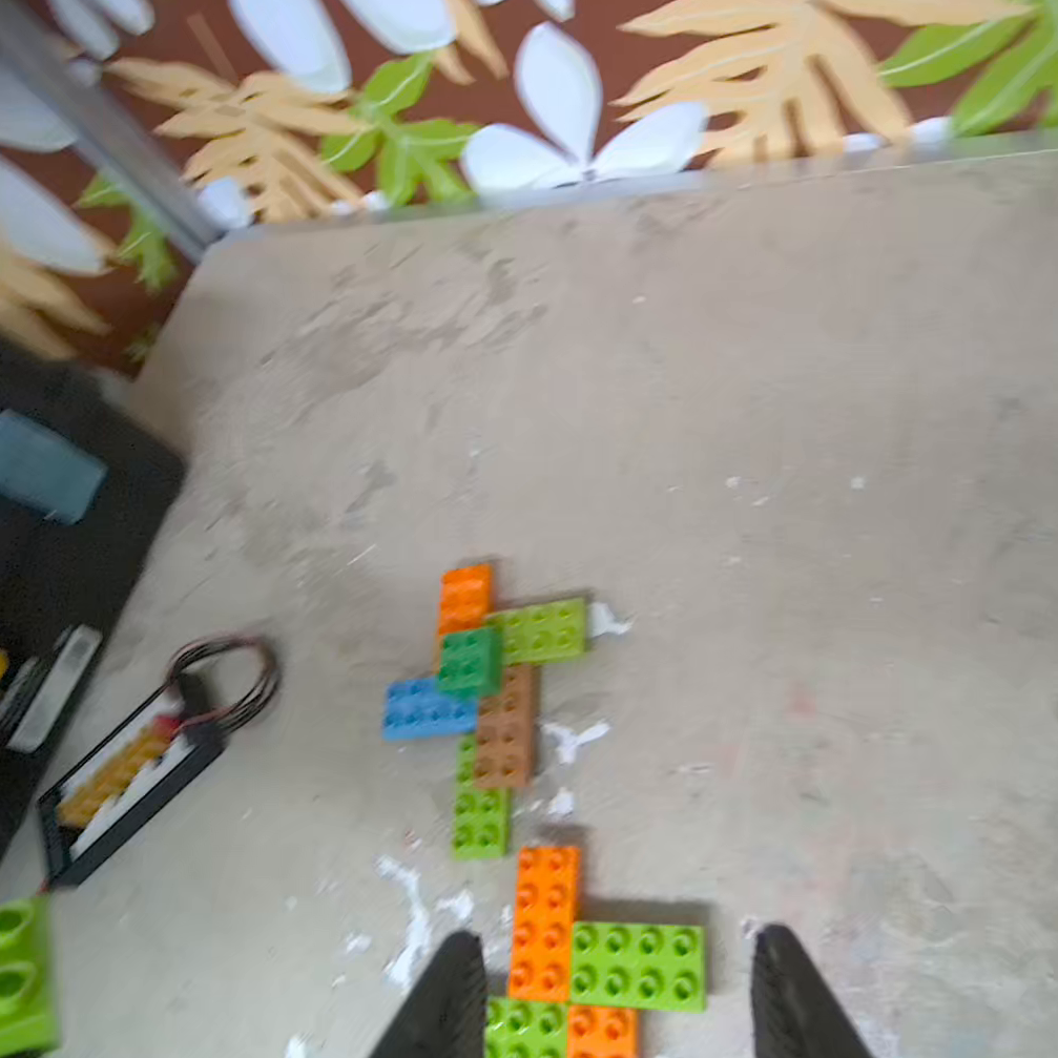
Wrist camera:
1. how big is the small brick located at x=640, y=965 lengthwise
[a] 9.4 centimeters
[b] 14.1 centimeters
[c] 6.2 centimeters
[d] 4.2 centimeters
c
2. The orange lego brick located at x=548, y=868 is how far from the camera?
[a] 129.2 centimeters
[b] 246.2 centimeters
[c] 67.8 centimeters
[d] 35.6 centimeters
d
